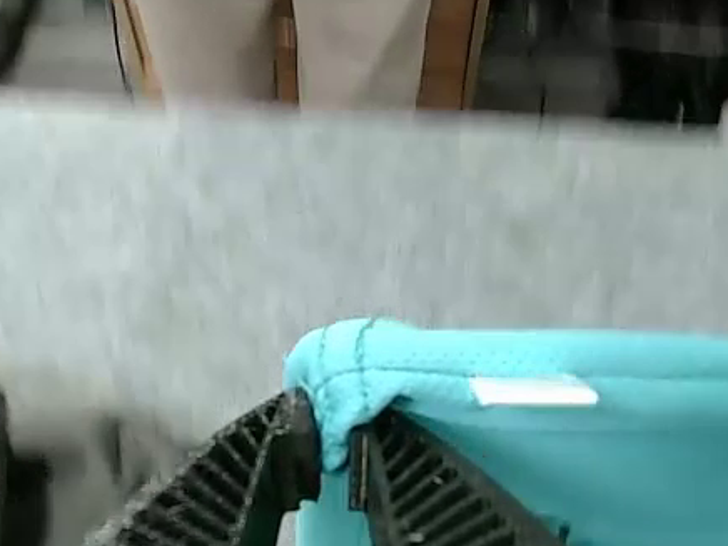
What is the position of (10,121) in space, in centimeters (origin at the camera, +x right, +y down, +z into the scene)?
(-17.3, -7.4, 37.3)

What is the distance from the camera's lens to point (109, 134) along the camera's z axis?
0.363m

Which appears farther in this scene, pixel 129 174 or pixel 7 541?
pixel 129 174

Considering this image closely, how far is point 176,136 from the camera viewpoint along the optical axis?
14.18 inches

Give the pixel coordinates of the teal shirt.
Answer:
(626, 466)

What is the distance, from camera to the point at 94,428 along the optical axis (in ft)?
0.910

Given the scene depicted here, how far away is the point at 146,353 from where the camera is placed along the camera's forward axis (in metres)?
0.294

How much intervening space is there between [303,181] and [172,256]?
66 mm

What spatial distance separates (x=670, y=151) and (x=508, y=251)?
89 mm

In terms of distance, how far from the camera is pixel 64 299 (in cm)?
31.2

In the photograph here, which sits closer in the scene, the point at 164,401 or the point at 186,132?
the point at 164,401

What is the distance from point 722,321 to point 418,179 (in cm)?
13.3

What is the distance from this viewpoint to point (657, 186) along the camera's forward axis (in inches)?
12.64

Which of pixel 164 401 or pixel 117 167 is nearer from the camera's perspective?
pixel 164 401

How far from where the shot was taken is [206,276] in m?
0.312

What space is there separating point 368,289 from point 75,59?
118.9 centimetres

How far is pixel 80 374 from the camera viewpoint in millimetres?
292

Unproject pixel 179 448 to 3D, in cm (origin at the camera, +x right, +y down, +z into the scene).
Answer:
(-6.6, 6.3, 27.1)
